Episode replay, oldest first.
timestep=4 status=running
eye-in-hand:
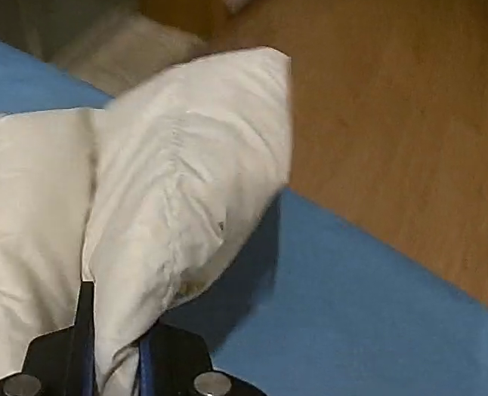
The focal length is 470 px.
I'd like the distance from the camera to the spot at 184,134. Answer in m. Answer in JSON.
{"value_m": 0.13}
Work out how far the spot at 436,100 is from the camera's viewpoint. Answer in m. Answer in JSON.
{"value_m": 1.29}
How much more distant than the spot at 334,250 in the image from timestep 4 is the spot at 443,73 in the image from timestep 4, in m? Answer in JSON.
{"value_m": 1.21}
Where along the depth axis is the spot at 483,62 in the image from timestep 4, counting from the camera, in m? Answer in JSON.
{"value_m": 1.49}
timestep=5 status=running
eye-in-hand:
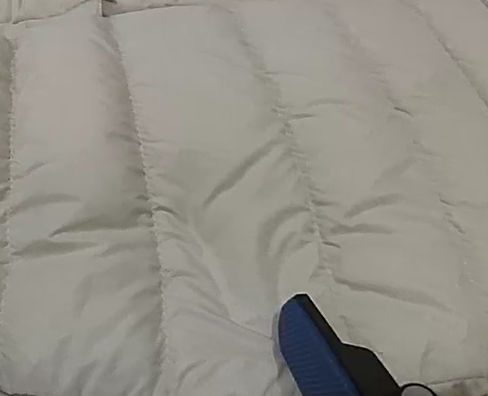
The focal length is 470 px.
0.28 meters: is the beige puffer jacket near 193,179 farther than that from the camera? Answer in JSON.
{"value": false}
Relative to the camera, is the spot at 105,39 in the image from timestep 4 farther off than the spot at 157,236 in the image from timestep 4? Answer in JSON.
{"value": true}
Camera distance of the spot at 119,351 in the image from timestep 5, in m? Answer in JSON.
{"value_m": 0.12}
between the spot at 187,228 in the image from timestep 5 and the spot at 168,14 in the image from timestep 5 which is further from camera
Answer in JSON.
{"value": "spot at 168,14 in the image from timestep 5"}
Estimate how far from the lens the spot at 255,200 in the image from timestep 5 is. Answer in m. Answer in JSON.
{"value_m": 0.14}
